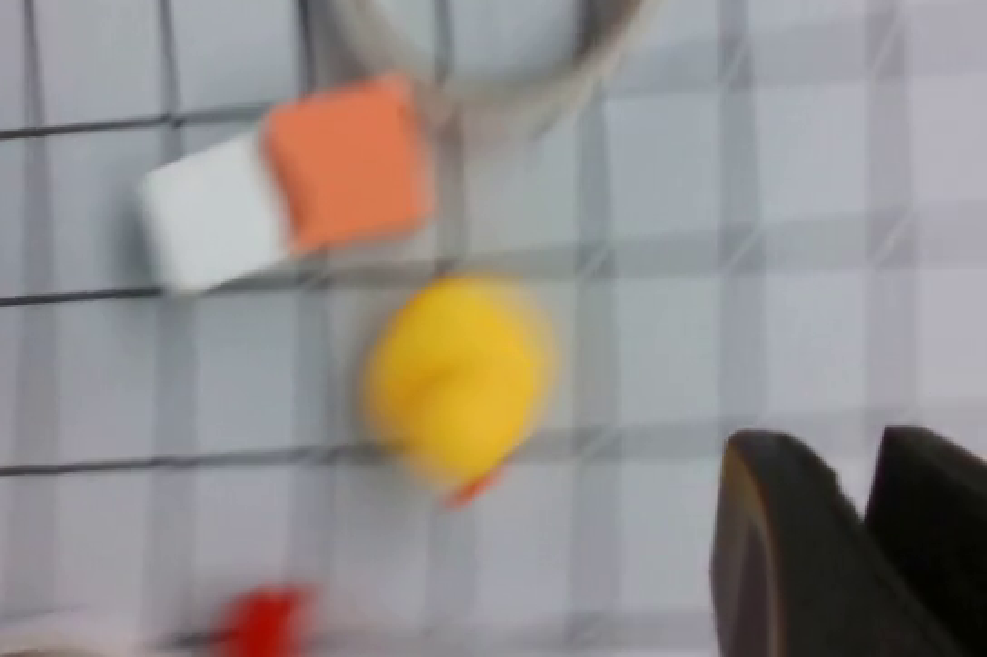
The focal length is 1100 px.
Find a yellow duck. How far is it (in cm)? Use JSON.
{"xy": [461, 367], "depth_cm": 28.3}
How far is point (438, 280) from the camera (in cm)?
30.8
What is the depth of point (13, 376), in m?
0.315
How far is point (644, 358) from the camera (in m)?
0.305
